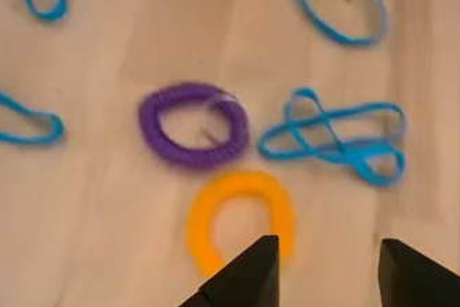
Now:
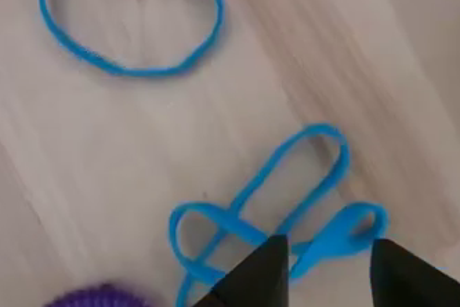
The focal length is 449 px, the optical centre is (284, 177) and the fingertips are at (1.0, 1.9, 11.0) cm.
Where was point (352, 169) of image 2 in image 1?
[396, 141]
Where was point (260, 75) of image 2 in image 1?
[381, 69]
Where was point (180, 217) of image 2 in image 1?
[299, 97]
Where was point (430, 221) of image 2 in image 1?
[420, 200]
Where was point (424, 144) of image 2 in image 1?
[439, 159]
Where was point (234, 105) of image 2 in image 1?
[359, 72]
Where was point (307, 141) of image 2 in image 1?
[380, 116]
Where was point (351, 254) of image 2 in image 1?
[369, 182]
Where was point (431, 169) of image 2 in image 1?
[436, 174]
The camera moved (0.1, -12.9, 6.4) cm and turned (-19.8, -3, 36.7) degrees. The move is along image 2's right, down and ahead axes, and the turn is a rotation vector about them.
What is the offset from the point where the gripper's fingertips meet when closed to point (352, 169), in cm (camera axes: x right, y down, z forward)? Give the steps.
Same point in image 1: (396, 141)
Lens distortion: small
Corrected for the turn = (396, 141) rotated by (19.8, 3, -36.7) degrees = (332, -96)
Shift in y = -96 - 169 = -265 px
Pixels from centre = -96 - 177 = -273 px
Depth = (focal length × move down - pixels from centre × move ahead) / shift = (449 × (-12.9) - (-273) × 6.4) / (-265) = (-5792.1 - (-1747.2)) / (-265) = -4044.9 / (-265) = 15.3 cm
Right of the camera = (x - centre x) × depth / focal length = (352 - 284) × 15.3 / 449 = 2.3 cm
Down from the camera = (y - centre y) × depth / focal length = (169 - 177) × 15.3 / 449 = -0.3 cm
Offset = (right, down, depth) - fingertips = (2.3, -0.3, 15.3) - (1.0, 1.9, 11.0) = (1.3, -2.2, 4.3) cm
Is that point where the fingertips would close? no
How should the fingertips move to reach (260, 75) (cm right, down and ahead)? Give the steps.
Same point in image 1: (381, 69)
Lens distortion: small
Corrected for the turn = (381, 69) rotated by (19.8, 3, -36.7) degrees = (269, -164)
Shift in y = -164 - 75 = -239 px
Pixels from centre = -164 - 177 = -341 px
Depth = (focal length × move down - pixels from centre × move ahead) / shift = (449 × (-12.9) - (-341) × 6.4) / (-239) = (-5792.1 - (-2182.4)) / (-239) = -3609.7 / (-239) = 15.1 cm
Right of the camera = (x - centre x) × depth / focal length = (260 - 284) × 15.1 / 449 = -0.8 cm
Down from the camera = (y - centre y) × depth / focal length = (75 - 177) × 15.1 / 449 = -3.4 cm
Offset = (right, down, depth) - fingertips = (-0.8, -3.4, 15.1) - (1.0, 1.9, 11.0) = (-1.8, -5.3, 4.1) cm
Is that point where the fingertips would close? no
